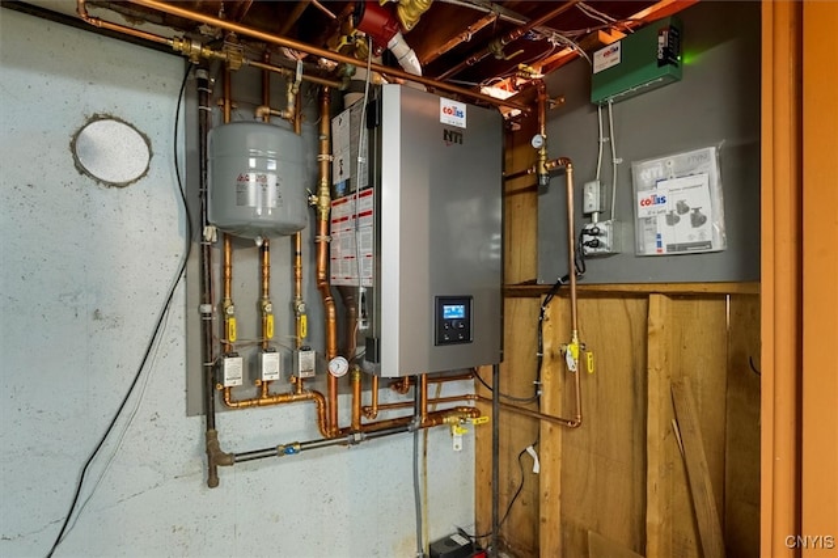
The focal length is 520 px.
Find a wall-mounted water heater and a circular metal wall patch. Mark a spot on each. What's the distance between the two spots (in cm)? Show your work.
Wall-mounted water heater: at (419, 229), depth: about 140.7 cm
Circular metal wall patch: at (111, 151), depth: about 134.7 cm
Gap across the image: about 82.3 cm
Depth gap = 140.7 - 134.7 = 6.0 cm
Distance = sqrt(gap across the image^2 + depth gap^2) = sqrt(82.3^2 + 6.0^2) = 82.5 cm
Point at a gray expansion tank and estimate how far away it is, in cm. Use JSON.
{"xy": [255, 180], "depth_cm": 127.5}
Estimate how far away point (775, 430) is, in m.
1.01
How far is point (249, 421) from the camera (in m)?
1.51
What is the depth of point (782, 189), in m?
1.01
